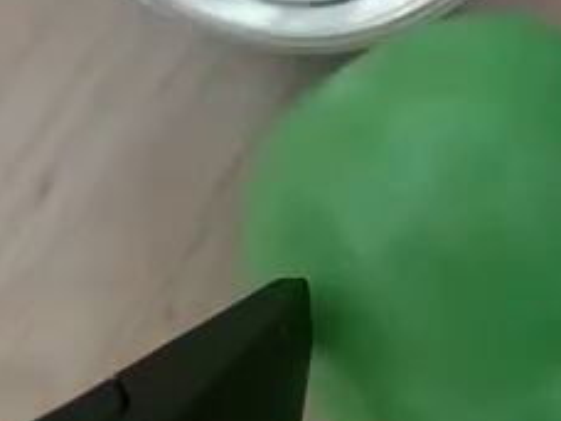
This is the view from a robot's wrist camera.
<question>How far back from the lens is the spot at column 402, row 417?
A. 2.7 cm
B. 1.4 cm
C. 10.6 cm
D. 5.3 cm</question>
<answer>C</answer>
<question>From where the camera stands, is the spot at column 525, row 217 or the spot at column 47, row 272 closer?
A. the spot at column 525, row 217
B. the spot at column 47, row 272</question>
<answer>A</answer>
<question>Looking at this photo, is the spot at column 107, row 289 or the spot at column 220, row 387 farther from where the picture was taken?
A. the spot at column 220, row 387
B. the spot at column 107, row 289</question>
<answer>B</answer>
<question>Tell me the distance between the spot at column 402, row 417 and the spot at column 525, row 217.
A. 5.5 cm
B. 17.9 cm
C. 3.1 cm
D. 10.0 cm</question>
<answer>C</answer>
